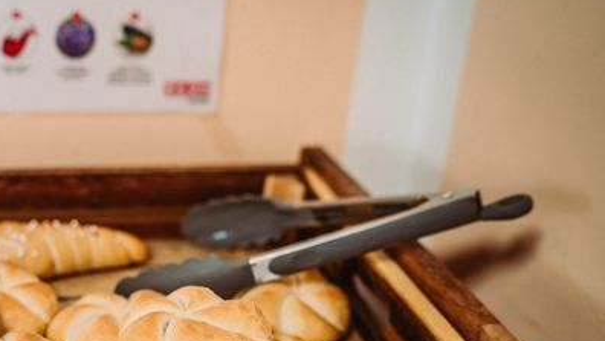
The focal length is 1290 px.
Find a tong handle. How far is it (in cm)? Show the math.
Location: (368, 236)
Edge pixels: (252, 269), (478, 202)
Span in pixels = √((478 - 252)² + (269 - 202)²) = 236 px
Real span ≈ 15.9 cm
Distance = focal length × real span / span in pixels = 1290 × 15.9 / 236 = 86.9 cm
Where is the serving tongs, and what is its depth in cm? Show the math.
Location: (329, 245)
Edge pixels: (115, 291), (530, 199)
Span in pixels = √((530 - 115)² + (291 - 199)²) = 425 px
Real span ≈ 28.9 cm
Distance = focal length × real span / span in pixels = 1290 × 28.9 / 425 = 87.7 cm
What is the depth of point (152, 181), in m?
1.039
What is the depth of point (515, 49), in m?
0.942
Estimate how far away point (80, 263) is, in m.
0.972
